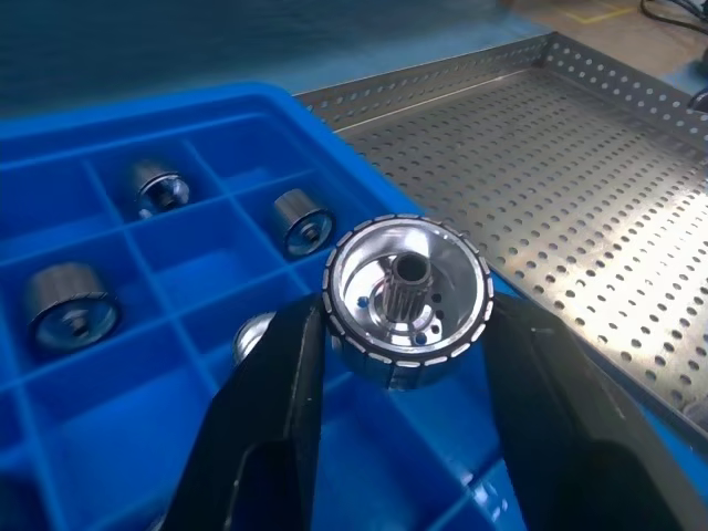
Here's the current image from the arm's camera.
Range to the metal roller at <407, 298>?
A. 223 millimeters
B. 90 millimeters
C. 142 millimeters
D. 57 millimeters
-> B
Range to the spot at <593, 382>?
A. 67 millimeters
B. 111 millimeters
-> A
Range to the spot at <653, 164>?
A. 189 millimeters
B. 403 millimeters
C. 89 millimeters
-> B
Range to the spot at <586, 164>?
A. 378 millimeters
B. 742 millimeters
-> A
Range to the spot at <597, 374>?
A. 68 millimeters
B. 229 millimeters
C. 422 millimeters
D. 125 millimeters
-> A
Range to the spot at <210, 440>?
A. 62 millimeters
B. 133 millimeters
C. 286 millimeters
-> A
